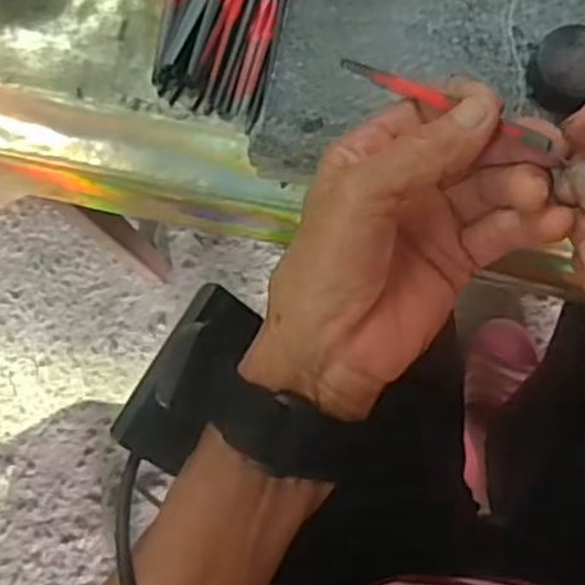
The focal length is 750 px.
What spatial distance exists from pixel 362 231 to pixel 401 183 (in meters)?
0.020

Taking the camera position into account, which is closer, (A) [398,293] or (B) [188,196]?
(A) [398,293]

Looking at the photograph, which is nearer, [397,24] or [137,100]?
[397,24]

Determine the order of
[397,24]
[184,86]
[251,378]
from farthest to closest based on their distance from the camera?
1. [184,86]
2. [397,24]
3. [251,378]

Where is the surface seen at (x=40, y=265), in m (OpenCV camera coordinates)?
(-0.322, -0.035, 0.945)

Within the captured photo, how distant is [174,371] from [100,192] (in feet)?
0.699

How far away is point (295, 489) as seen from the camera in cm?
26.2

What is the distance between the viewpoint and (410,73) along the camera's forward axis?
370mm

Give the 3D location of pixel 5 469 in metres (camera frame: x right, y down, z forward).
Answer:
(-0.352, 0.215, 0.926)

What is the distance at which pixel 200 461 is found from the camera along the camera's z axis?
261 mm

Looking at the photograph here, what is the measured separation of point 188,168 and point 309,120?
0.097 meters

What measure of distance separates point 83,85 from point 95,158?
43 millimetres

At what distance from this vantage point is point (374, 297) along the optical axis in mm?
246

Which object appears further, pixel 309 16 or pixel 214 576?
pixel 309 16

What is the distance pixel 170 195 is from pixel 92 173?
1.93 inches

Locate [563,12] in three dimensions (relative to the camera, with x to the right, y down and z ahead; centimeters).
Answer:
(13.9, -14.4, 37.5)

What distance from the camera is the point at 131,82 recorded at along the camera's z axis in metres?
0.427

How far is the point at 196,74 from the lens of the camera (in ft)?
1.372

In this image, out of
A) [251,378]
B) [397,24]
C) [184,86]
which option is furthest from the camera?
[184,86]

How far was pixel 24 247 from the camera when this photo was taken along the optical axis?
951 millimetres

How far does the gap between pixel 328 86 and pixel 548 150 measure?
0.160 meters

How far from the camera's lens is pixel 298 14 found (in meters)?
0.375

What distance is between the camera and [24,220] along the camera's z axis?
0.957 metres
